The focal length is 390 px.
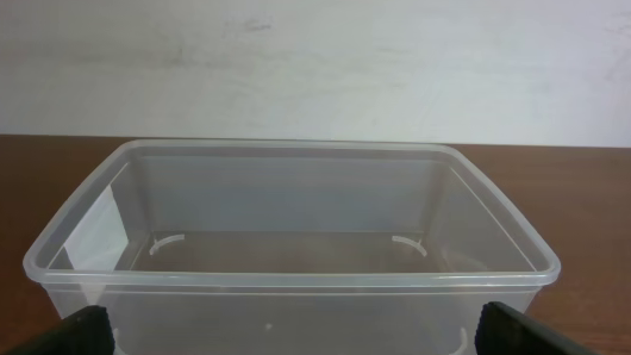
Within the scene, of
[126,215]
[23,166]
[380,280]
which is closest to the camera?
[380,280]

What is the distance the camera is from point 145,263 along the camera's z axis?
1.178ft

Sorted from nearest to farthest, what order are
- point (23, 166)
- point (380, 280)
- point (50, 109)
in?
point (380, 280) → point (23, 166) → point (50, 109)

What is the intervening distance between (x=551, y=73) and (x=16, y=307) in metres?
0.741

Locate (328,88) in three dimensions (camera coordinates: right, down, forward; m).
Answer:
(0.019, -0.138, 0.609)

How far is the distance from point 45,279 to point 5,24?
53.1 centimetres

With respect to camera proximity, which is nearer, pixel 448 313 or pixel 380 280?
pixel 380 280

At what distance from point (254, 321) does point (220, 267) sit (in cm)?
13.5

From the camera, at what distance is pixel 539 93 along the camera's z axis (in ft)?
2.072

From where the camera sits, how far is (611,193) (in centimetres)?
53.6

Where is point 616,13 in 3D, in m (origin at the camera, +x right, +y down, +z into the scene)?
(0.435, -0.237, 0.582)

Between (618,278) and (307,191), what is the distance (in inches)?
12.28

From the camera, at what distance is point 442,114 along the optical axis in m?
0.639

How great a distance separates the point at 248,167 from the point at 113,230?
0.131m

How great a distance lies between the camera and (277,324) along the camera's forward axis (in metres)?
0.239

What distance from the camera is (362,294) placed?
21.9 centimetres

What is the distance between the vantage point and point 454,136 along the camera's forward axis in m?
0.659

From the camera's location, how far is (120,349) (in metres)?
0.251

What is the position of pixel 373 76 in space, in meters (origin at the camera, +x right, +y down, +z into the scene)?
(0.088, -0.155, 0.605)

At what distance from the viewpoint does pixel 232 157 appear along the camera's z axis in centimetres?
36.7

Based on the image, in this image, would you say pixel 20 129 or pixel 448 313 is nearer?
pixel 448 313

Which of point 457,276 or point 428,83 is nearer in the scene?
point 457,276

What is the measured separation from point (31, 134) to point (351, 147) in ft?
1.835
